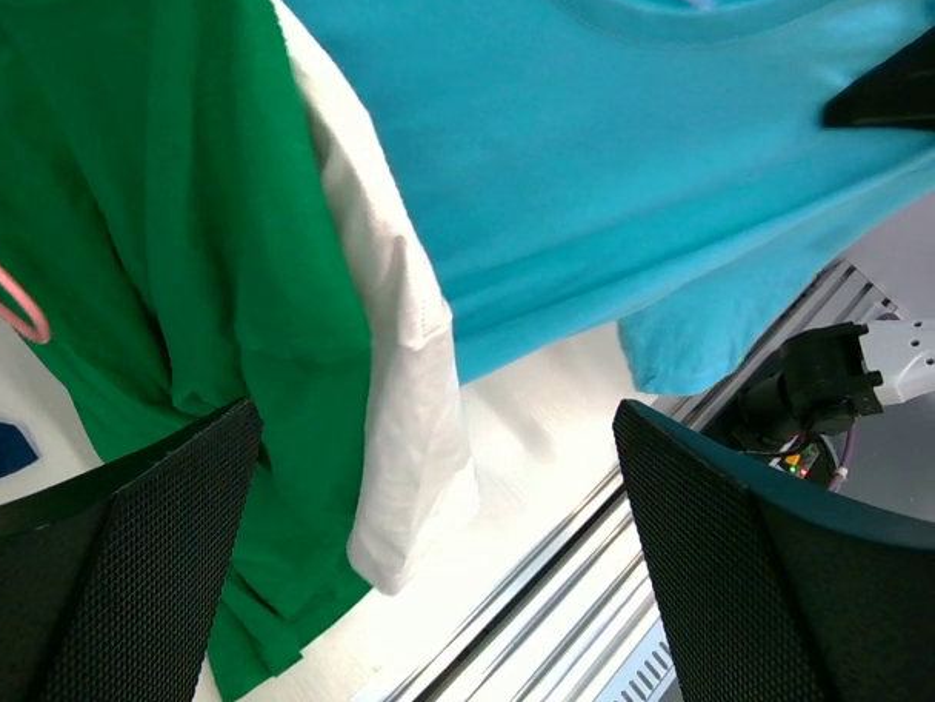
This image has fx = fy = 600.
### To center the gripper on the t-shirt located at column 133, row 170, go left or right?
left

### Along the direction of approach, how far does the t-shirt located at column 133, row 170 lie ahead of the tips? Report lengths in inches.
5.2 inches

